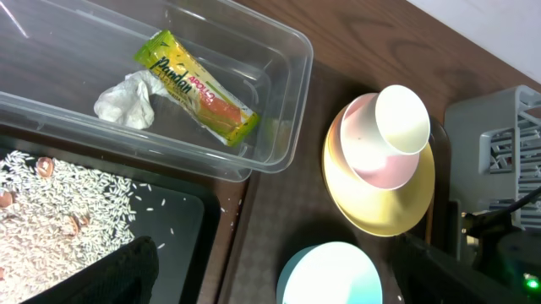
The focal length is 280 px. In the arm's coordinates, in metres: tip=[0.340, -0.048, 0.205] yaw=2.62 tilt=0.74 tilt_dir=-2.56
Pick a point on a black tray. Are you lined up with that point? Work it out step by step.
Black tray: pixel (188, 214)
Where the gripper would land if lowered vertically: (194, 219)
Offset right in the picture ≈ -0.005 m
Offset up in the picture ≈ 0.005 m
Picture right, in the arm's axes = (cos(yaw), sin(yaw)) = (cos(2.62), sin(2.62)) = (-0.867, 0.498)
Picture up, in the arm's axes = (-sin(yaw), cos(yaw)) = (-0.498, -0.867)
Move = offset right × picture right + offset up × picture up = -0.005 × (-0.867, 0.498) + 0.005 × (-0.498, -0.867) = (0.002, -0.007) m
New position = tip + move = (0.340, -0.048) + (0.002, -0.007) = (0.342, -0.055) m
Distance to move = √(0.002² + (-0.007)²) = 0.007 m
Lined up (within 0.02 m)? 0.007 < 0.02, so yes
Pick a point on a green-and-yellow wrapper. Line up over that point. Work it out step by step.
Green-and-yellow wrapper: pixel (215, 108)
Where the gripper would land if lowered vertically: (194, 219)
Offset right in the picture ≈ 0.012 m
Offset up in the picture ≈ 0.119 m
Picture right, in the arm's axes = (cos(yaw), sin(yaw)) = (cos(2.62), sin(2.62)) = (-0.867, 0.498)
Picture up, in the arm's axes = (-sin(yaw), cos(yaw)) = (-0.498, -0.867)
Move = offset right × picture right + offset up × picture up = 0.012 × (-0.867, 0.498) + 0.119 × (-0.498, -0.867) = (-0.070, -0.097) m
New position = tip + move = (0.340, -0.048) + (-0.070, -0.097) = (0.270, -0.145) m
Distance to move = √((-0.070)² + (-0.097)²) = 0.120 m
Lined up before moving (within 0.02 m)? 0.120 ≥ 0.02, so no
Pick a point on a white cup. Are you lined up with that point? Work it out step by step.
White cup: pixel (387, 126)
Where the gripper would land if lowered vertically: (194, 219)
Offset right in the picture ≈ 0.187 m
Offset up in the picture ≈ 0.102 m
Picture right, in the arm's axes = (cos(yaw), sin(yaw)) = (cos(2.62), sin(2.62)) = (-0.867, 0.498)
Picture up, in the arm's axes = (-sin(yaw), cos(yaw)) = (-0.498, -0.867)
Move = offset right × picture right + offset up × picture up = 0.187 × (-0.867, 0.498) + 0.102 × (-0.498, -0.867) = (-0.213, 0.005) m
New position = tip + move = (0.340, -0.048) + (-0.213, 0.005) = (0.127, -0.043) m
Distance to move = √((-0.213)² + 0.005²) = 0.213 m
Lined up (within 0.02 m)? 0.213 ≥ 0.02, so no
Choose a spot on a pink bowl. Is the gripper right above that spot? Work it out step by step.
Pink bowl: pixel (385, 171)
Where the gripper would land if lowered vertically: (194, 219)
Offset right in the picture ≈ 0.235 m
Offset up in the picture ≈ 0.061 m
Picture right, in the arm's axes = (cos(yaw), sin(yaw)) = (cos(2.62), sin(2.62)) = (-0.867, 0.498)
Picture up, in the arm's axes = (-sin(yaw), cos(yaw)) = (-0.498, -0.867)
Move = offset right × picture right + offset up × picture up = 0.235 × (-0.867, 0.498) + 0.061 × (-0.498, -0.867) = (-0.234, 0.064) m
New position = tip + move = (0.340, -0.048) + (-0.234, 0.064) = (0.106, 0.016) m
Distance to move = √((-0.234)² + 0.064²) = 0.243 m
Lined up (within 0.02 m)? 0.243 ≥ 0.02, so no
